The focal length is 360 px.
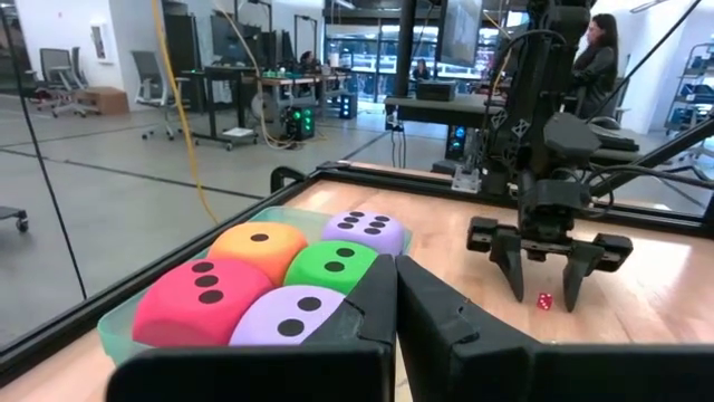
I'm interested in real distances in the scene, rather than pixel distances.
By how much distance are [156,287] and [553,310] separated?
0.398 meters

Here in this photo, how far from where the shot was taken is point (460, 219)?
0.636 metres

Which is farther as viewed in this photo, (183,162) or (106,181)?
(183,162)

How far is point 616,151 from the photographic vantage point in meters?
0.938

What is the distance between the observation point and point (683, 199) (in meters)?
3.118

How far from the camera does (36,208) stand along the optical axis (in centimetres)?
261.7

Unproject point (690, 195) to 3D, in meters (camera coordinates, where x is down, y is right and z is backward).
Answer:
(-0.084, 2.958, -3.205)

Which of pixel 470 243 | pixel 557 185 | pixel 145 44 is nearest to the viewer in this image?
pixel 557 185

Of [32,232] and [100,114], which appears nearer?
[32,232]

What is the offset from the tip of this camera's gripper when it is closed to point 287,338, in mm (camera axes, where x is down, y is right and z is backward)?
(64, -55, -114)

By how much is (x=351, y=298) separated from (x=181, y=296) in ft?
0.737

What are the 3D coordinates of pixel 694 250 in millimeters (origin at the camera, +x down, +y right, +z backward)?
(72, 530, -566)

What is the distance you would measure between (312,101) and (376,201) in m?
4.951

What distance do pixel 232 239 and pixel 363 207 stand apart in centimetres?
34.9

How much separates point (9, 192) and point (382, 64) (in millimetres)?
4713

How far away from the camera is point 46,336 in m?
0.300

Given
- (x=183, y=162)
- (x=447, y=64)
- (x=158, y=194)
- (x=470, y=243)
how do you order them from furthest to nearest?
1. (x=183, y=162)
2. (x=158, y=194)
3. (x=447, y=64)
4. (x=470, y=243)

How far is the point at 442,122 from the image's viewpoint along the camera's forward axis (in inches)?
45.54

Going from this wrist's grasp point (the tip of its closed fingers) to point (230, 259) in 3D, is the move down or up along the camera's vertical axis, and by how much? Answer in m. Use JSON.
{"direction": "down", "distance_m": 0.027}

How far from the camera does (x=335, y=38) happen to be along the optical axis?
5.561 metres

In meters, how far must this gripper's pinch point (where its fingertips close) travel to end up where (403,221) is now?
0.508

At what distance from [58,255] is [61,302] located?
53.2cm

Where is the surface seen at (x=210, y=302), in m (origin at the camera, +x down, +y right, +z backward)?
(0.068, -0.106, -0.255)

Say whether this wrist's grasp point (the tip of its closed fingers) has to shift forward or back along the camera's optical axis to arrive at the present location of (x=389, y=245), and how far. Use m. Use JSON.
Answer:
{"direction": "forward", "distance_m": 0.248}

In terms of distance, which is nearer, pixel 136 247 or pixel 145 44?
pixel 136 247

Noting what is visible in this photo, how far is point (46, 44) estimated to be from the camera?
17.503ft

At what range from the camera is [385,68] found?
5683 millimetres
